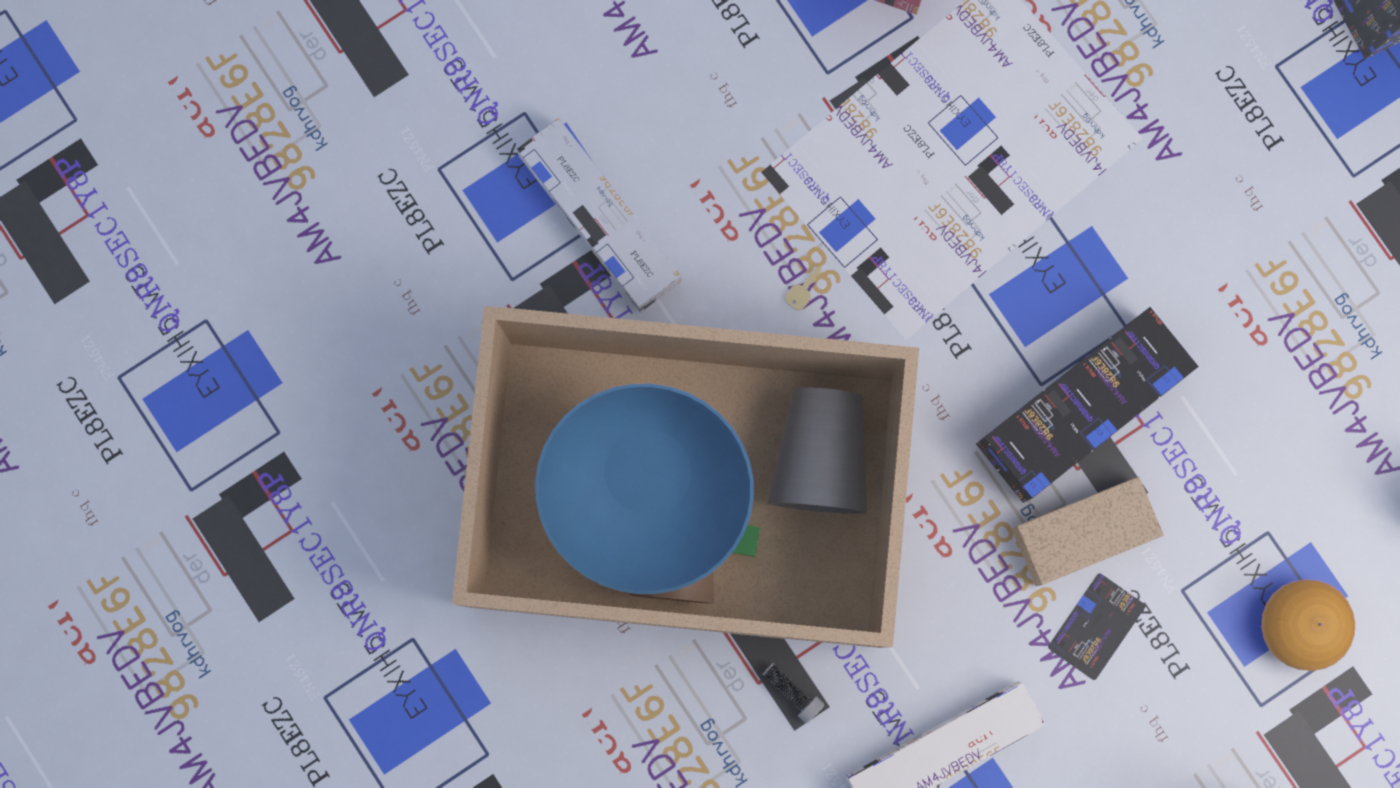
Has the surface at (253, 239) got more than 4 m of space between it and the camera? no
Distance of the box @ (954, 743) from the lens? about 2.19 m
If I'm looking through this camera, how far away is the surface at (1319, 626)? about 2.16 m
Check whether the distance from the camera to the surface at (789, 293) is below 0.93 m. no
Is distance camera to the surface at (866, 135) smaller than 5 m? yes
depth from camera for the surface at (1031, 12) about 2.30 m
